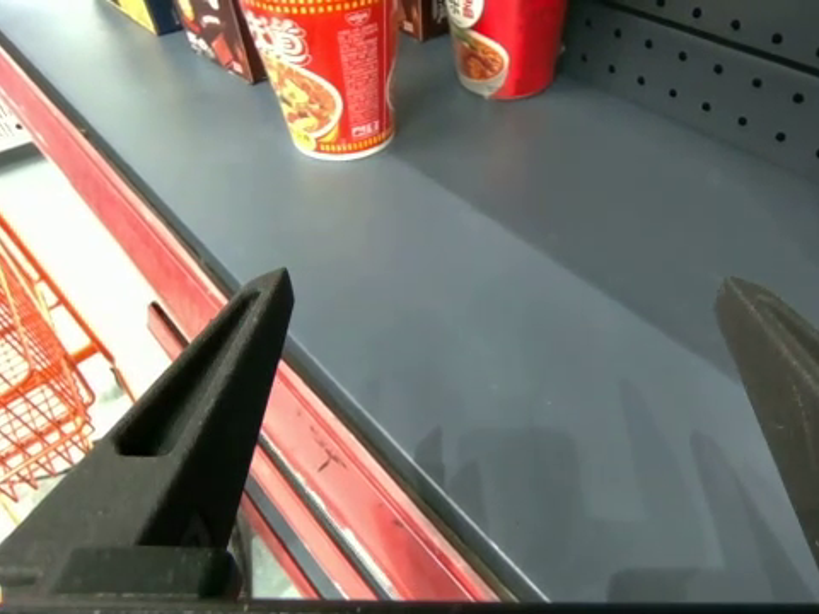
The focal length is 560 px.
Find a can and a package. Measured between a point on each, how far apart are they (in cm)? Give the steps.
Can: pixel (325, 40), depth ≈ 30.4 cm
Package: pixel (219, 36), depth ≈ 41.5 cm
Offset across the image ≈ 12.2 cm
Depth offset = 41.5 − 30.4 = 11.1 cm
Straight-line distance = √(offset across the image² + depth offset²) = √(12.2² + 11.1²) = 16.5 cm
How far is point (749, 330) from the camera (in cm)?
10.6
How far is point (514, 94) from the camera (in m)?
0.418
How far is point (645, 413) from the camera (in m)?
0.229
